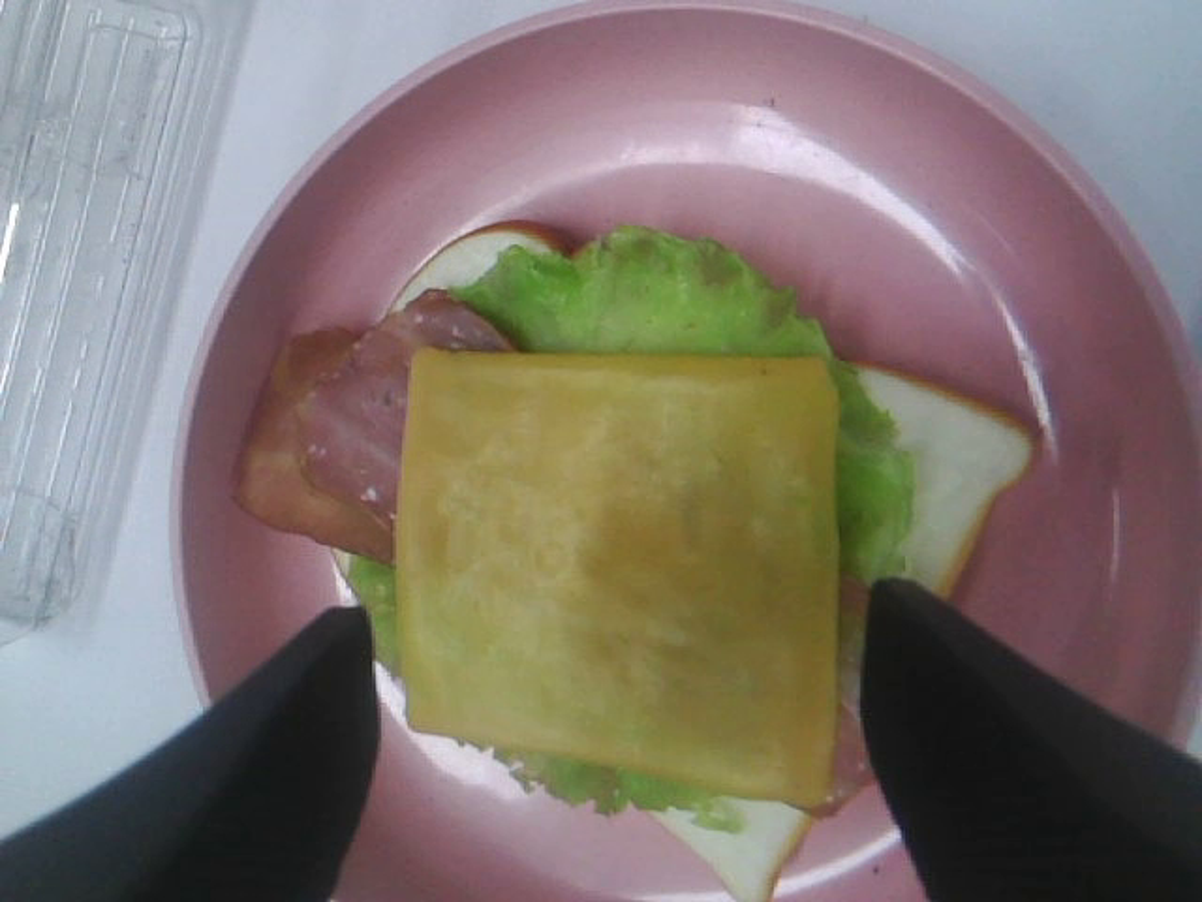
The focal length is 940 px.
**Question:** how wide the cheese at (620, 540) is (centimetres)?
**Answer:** 8.0

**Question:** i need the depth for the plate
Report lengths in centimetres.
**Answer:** 19.5

